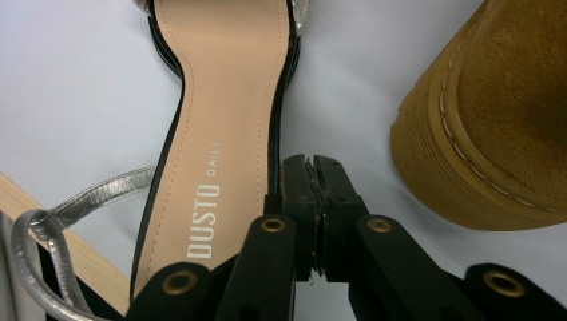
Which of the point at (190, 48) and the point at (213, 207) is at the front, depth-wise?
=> the point at (213, 207)
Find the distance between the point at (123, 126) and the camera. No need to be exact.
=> 0.17 meters
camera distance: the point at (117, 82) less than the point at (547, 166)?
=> no
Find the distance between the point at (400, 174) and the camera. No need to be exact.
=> 0.15 meters
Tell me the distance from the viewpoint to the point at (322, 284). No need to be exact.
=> 0.15 meters
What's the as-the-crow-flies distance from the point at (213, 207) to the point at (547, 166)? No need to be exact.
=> 0.11 meters
